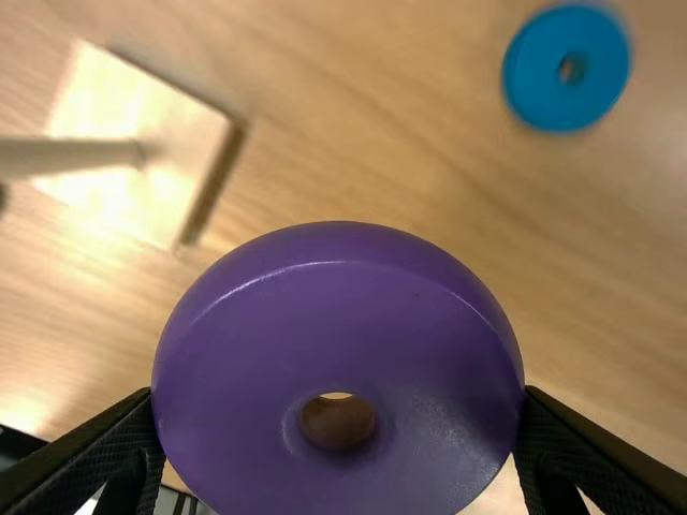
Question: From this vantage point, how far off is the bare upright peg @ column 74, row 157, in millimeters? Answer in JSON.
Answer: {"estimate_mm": 171}

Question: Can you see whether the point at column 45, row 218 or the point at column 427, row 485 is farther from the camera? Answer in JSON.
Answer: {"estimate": "point at column 45, row 218"}

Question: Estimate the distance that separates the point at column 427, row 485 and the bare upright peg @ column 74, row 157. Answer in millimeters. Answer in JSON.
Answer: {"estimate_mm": 178}

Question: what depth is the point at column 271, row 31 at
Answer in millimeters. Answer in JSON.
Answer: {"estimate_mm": 226}

